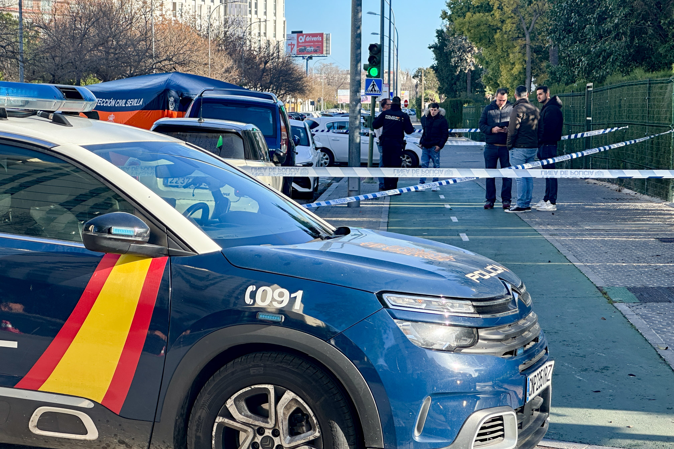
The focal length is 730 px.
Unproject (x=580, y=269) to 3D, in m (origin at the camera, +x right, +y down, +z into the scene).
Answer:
(2.67, 0.50, 8.02)

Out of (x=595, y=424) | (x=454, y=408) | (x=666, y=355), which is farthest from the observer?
(x=666, y=355)

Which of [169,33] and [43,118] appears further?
[169,33]

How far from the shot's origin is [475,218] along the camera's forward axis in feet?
39.4

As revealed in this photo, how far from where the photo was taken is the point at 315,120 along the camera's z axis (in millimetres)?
24328

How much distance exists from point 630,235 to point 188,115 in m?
7.73

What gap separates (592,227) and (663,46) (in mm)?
11806

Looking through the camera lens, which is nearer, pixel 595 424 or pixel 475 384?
pixel 475 384

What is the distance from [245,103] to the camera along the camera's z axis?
43.2 ft

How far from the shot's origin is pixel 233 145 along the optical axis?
9203mm

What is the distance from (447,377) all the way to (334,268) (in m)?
0.62

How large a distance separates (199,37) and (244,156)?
46.3m

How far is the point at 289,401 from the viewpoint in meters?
2.87

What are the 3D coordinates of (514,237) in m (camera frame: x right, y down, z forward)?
(2.45, 0.18, 10.12)

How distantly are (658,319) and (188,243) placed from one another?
4594 millimetres

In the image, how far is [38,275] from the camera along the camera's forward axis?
3.09m

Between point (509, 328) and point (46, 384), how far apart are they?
1.96m

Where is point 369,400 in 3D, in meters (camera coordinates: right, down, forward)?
(0.12, 0.67, 2.78)

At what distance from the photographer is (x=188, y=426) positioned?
9.87 feet

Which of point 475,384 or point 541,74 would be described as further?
point 541,74

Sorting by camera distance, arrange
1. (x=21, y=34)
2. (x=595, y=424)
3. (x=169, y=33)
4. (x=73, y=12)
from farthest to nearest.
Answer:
(x=169, y=33)
(x=73, y=12)
(x=21, y=34)
(x=595, y=424)

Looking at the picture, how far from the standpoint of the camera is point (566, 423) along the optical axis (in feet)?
13.6

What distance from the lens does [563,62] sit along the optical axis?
1091 inches
